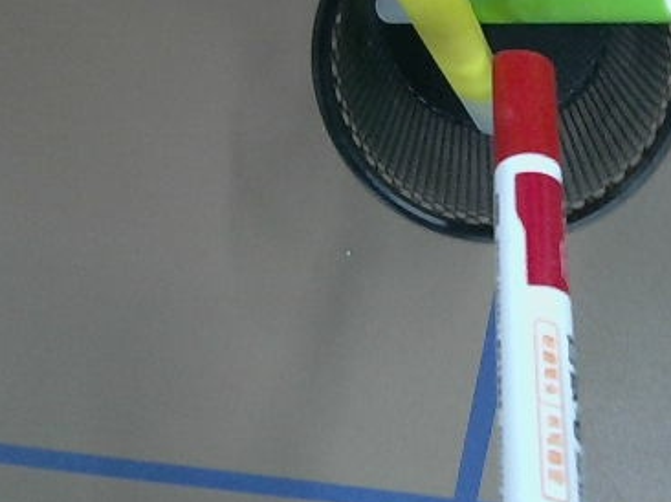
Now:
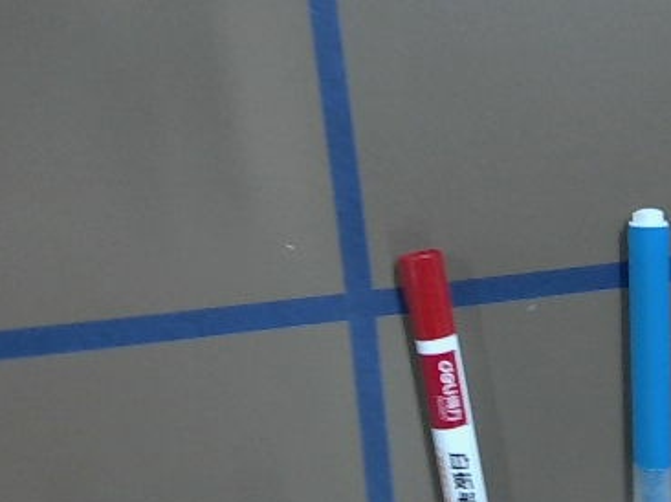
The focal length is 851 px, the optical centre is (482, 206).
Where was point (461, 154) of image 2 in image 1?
out of view
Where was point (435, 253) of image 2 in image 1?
out of view
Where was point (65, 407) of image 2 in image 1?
out of view
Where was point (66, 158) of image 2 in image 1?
out of view
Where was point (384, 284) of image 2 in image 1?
out of view
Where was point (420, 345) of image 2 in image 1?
out of view
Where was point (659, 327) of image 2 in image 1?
out of view
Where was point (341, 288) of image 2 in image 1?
out of view
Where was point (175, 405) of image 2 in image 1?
out of view
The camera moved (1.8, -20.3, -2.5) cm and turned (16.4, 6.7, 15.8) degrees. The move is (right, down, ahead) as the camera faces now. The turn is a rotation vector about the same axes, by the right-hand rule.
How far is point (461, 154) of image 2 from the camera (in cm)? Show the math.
Match in image 1: out of view, so can't triangulate
Estimated depth ≈ 31.7 cm
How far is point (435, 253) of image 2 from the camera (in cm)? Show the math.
Match in image 1: out of view, so can't triangulate
Estimated depth ≈ 30.6 cm
